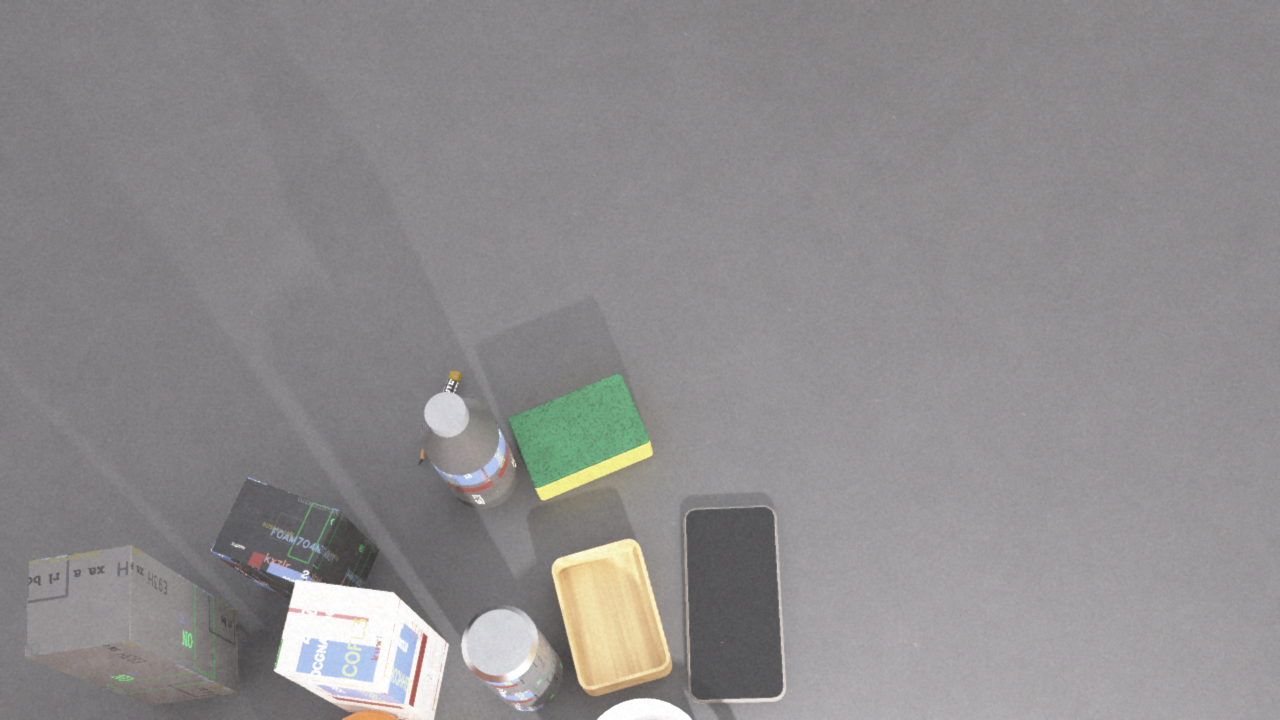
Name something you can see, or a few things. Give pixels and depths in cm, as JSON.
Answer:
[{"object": "box", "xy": [130, 626], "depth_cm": 91.6}, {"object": "can", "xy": [512, 657], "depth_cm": 95.4}]

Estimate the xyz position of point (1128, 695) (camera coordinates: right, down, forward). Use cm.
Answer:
(35.9, 24.7, 103.8)

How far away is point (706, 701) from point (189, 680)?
1.253 ft

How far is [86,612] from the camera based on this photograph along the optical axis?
3.025ft

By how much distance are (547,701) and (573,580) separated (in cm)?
9.7

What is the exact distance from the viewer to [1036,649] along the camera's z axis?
105.6 cm

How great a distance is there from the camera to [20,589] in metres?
1.145

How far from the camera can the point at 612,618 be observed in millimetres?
1090

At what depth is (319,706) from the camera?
1087mm

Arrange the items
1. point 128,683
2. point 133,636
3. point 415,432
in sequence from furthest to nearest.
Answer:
1. point 415,432
2. point 128,683
3. point 133,636

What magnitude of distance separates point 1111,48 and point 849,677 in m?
0.607

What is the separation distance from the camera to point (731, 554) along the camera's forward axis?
1.096 m

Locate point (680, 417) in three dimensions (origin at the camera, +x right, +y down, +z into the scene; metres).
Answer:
(0.033, 0.047, 1.152)

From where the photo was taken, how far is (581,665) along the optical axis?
107.9 centimetres

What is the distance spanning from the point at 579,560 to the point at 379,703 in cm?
18.9

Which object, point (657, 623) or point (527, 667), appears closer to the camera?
point (527, 667)

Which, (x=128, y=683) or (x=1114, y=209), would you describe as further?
(x=1114, y=209)

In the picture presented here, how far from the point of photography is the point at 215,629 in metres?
1.068
